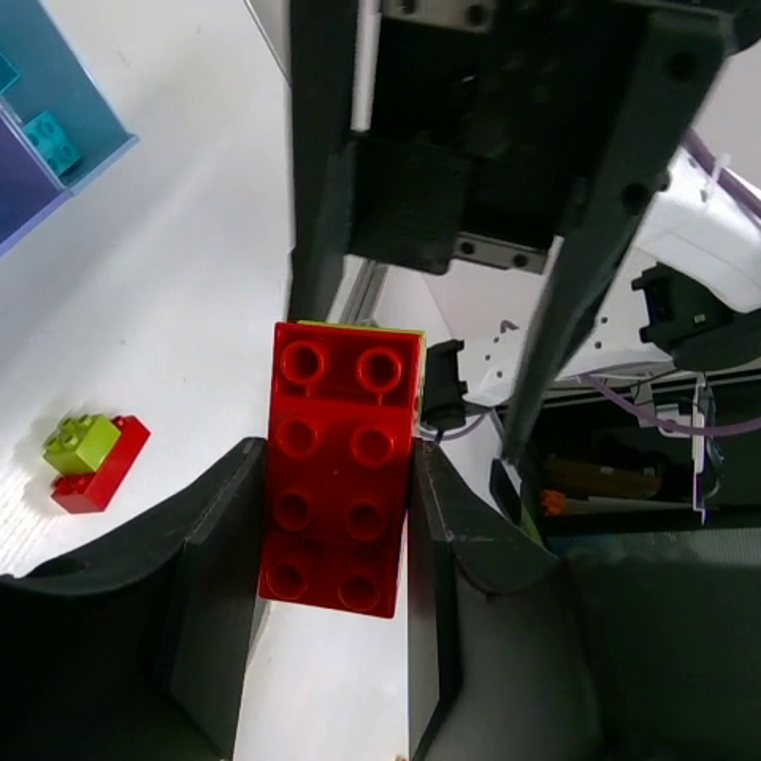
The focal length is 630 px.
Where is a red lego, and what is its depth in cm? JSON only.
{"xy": [87, 492], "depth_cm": 36.8}
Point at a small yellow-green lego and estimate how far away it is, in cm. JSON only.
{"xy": [81, 444], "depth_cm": 36.9}
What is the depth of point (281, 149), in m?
0.68
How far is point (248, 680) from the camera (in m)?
0.50
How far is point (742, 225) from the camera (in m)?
0.36
